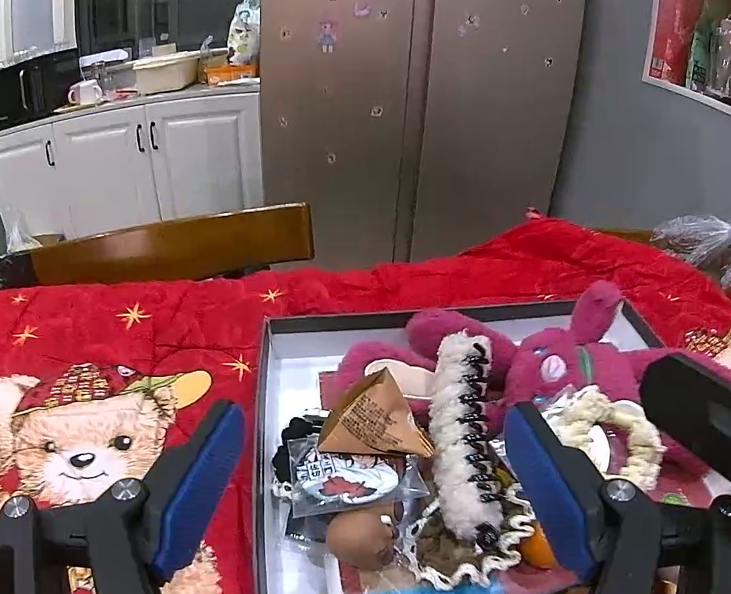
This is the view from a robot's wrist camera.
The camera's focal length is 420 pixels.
1. camera to the spot at pixel <516, 530> distance pls
Measure in centimeters.
Somewhere near 17.1cm.
2. Which one is more distant from the lens: the spot at pixel <21, 182> or the spot at pixel <478, 149>?
The spot at pixel <21, 182> is deeper.
3. Quick check: how far is the spot at pixel <302, 196> from the spot at pixel <478, 149> in centimeters?
They're about 52.5cm apart.
4. Quick one: depth of the spot at pixel <302, 196> in centimeters?
116.2cm from the camera.
5. Distance of the spot at pixel <13, 271> from the lens in centimeters?
Close to 41.1cm.
6. Could you tell me how far apart the spot at pixel <269, 203> and the spot at pixel <21, 182> really are in centimeters?
They're about 123.1cm apart.
7. camera to the spot at pixel <269, 203> distance pls
Measure in centimeters.
Close to 116.2cm.
